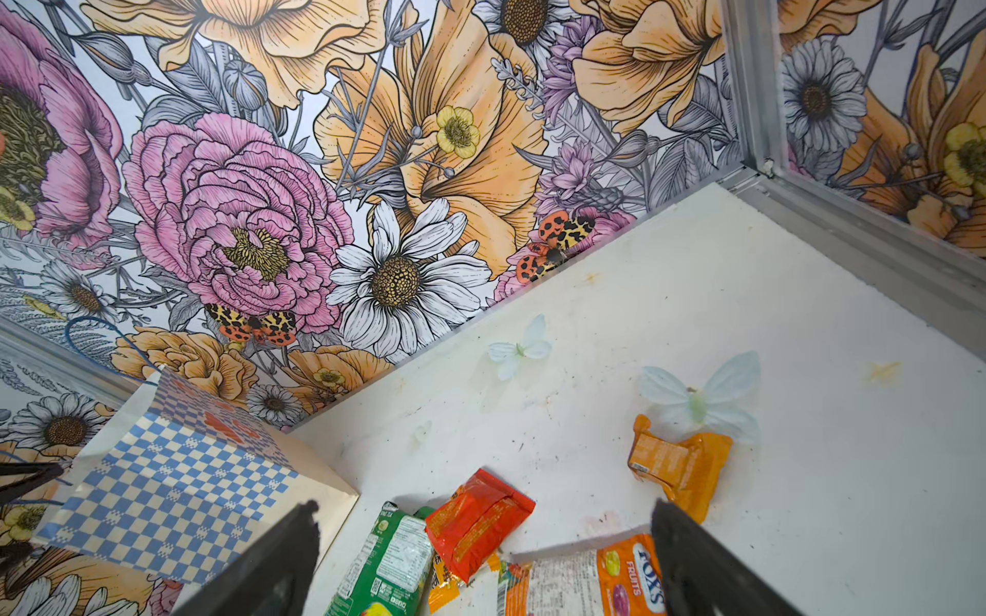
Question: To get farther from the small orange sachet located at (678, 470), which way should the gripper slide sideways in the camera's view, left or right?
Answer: left

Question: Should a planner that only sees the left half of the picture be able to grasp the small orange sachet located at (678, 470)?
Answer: no

